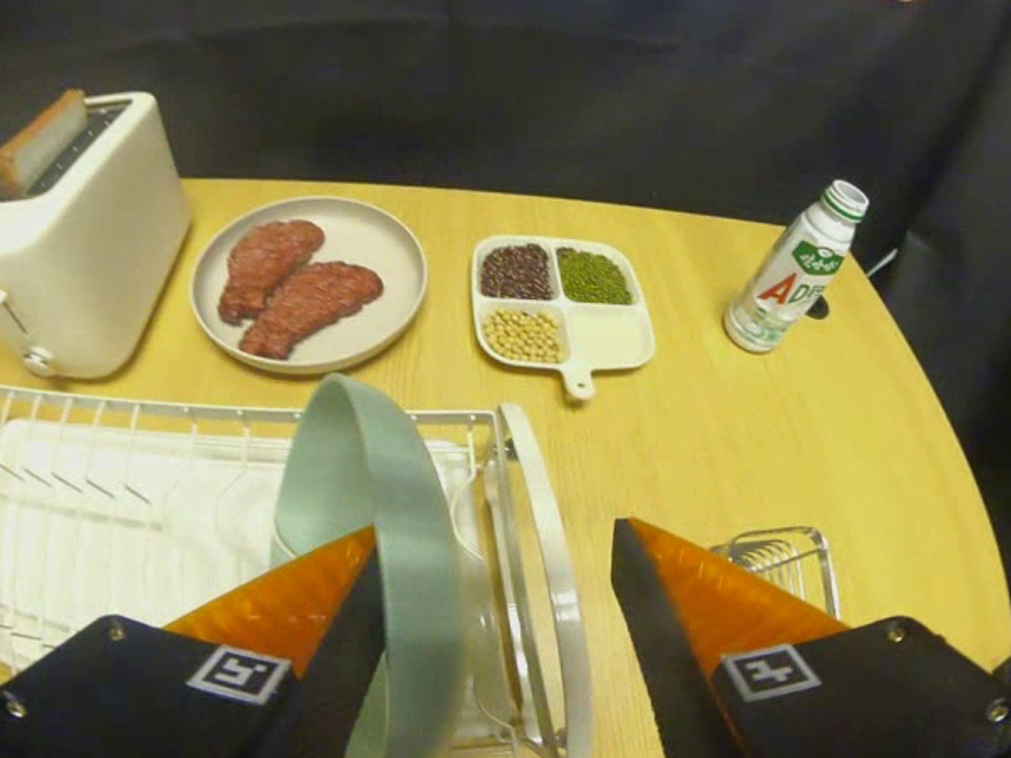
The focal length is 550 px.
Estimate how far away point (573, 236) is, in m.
0.545
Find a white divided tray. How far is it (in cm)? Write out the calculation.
Pixel: (611, 337)
Edges: (472, 317), (650, 317)
Span in pixels = 650 - 472 = 178 px
True span ≈ 15.4 cm
Depth = focal length · true span / span in pixels = 550 · 15.4 / 178 = 47.6 cm
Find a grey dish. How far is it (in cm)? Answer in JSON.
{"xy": [394, 270], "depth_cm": 46.4}
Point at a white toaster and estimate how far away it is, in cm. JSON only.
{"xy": [76, 236], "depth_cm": 27.4}
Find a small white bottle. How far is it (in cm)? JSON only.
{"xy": [795, 270], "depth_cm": 40.0}
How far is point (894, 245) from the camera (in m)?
0.815
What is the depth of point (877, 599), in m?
0.317
